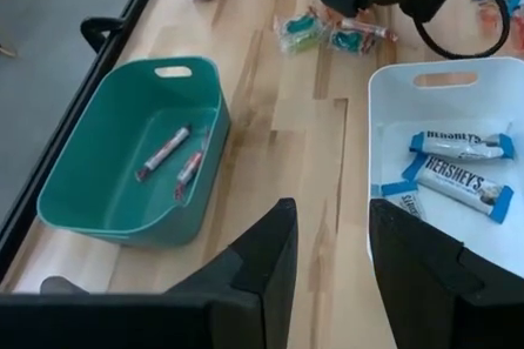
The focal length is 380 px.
Operator: Would pulling the white tray at pixel (x=485, y=107) to the right bring it closer to the centre of the photo? Return JSON.
Robot: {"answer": "no"}
Operator: Once the photo is flipped top to bottom, which side of the frame holds the teal bin at pixel (x=96, y=202), left or right? Return JSON.
Robot: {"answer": "left"}
